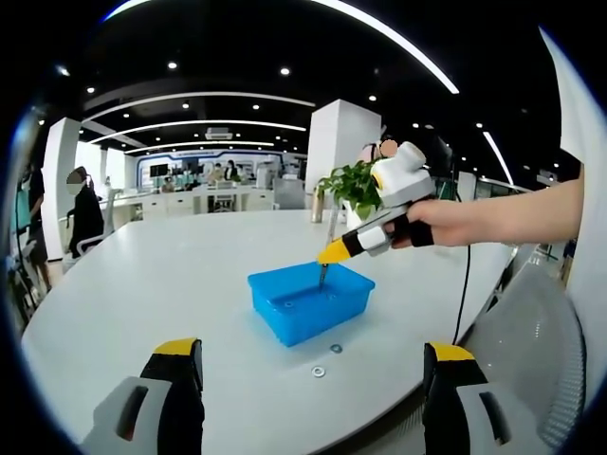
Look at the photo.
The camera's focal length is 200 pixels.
As far as I can tell, the spot at [172, 148] is 4.1 m from the camera.
The estimated depth of the spot at [370, 373] from the camera is 0.2 m.
The depth of the spot at [186, 195] is 2.1 m.
Out of the spot at [301, 118] and the spot at [373, 313], closest to the camera is the spot at [373, 313].
